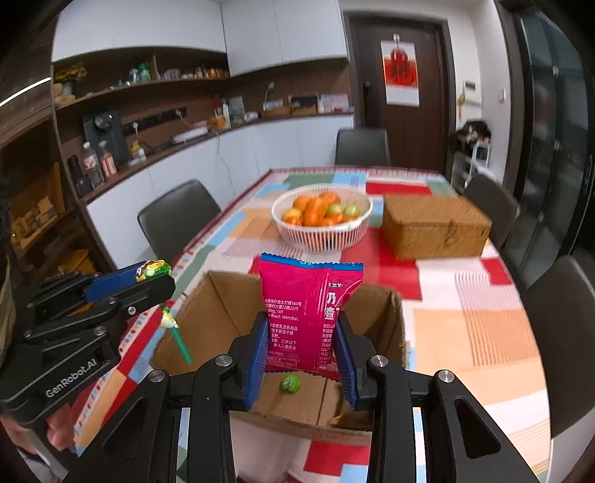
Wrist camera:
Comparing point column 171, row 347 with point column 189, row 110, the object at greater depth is point column 189, row 110.
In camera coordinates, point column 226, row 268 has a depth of 0.526 m.
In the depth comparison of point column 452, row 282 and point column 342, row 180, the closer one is point column 452, row 282.
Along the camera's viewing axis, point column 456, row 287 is 0.388 m out.
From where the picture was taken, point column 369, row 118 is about 1.893 m away.
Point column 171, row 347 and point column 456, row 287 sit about 0.492 m from each other.
